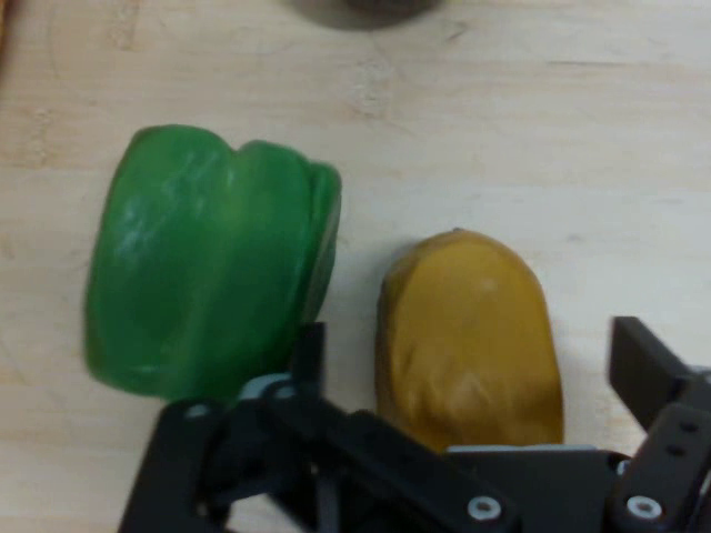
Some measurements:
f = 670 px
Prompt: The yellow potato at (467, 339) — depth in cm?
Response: The distance from the camera to the yellow potato at (467, 339) is 16.9 cm.

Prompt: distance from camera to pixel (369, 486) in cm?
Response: In camera coordinates, pixel (369, 486) has a depth of 10.8 cm.

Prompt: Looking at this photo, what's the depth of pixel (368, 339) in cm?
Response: Measured from the camera, pixel (368, 339) is 22.5 cm away.

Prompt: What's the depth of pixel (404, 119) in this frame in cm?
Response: The camera sees pixel (404, 119) at a depth of 24.3 cm.

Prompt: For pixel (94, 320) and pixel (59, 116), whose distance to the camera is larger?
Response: Of pixel (94, 320) and pixel (59, 116), the more remote from the camera is pixel (59, 116).

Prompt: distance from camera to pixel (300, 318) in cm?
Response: In this image, the depth of pixel (300, 318) is roughly 17.6 cm.

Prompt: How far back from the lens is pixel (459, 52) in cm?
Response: Measured from the camera, pixel (459, 52) is 24.8 cm away.

